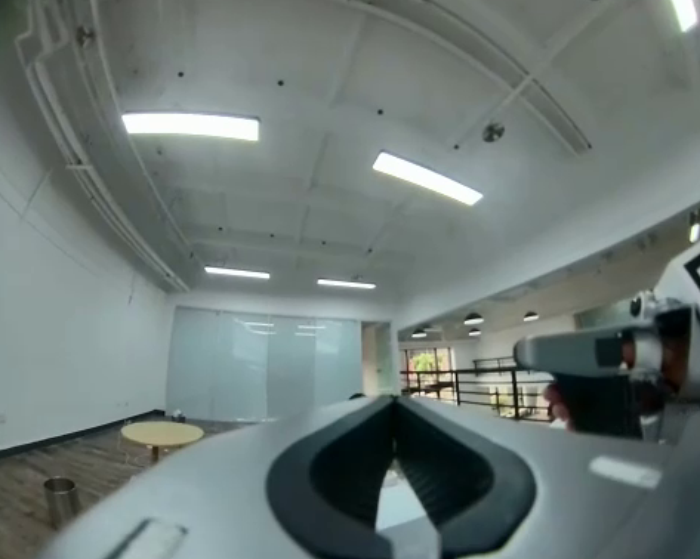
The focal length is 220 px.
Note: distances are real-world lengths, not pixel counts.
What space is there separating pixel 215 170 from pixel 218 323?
292.1 cm

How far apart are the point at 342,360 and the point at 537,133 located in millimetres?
4991

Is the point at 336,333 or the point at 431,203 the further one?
the point at 336,333

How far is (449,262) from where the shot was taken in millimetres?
3563

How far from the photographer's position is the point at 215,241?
12.836 feet

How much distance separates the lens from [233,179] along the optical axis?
2823 millimetres

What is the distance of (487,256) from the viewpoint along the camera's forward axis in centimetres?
275.8

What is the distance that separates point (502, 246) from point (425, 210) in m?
1.320

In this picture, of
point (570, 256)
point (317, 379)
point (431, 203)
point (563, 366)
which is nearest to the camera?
point (563, 366)

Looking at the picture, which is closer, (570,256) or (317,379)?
(570,256)

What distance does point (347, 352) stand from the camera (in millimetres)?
4694

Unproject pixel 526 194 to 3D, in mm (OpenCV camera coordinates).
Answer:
(2208, -1132, 2221)

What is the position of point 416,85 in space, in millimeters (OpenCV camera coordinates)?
(546, -1814, 1624)

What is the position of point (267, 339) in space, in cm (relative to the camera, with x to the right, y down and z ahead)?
(-170.0, 120.0, 439.1)

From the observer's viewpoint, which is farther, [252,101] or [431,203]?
[431,203]

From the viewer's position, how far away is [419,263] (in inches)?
176.01

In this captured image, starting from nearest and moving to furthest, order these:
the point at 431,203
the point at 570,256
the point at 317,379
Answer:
the point at 570,256, the point at 431,203, the point at 317,379

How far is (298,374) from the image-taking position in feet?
14.062

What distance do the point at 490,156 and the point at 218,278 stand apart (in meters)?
5.286

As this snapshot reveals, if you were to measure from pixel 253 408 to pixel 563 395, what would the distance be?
4.885m

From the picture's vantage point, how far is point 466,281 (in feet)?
10.131

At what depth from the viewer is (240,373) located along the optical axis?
4017 mm

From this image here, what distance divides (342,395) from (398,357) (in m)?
1.512
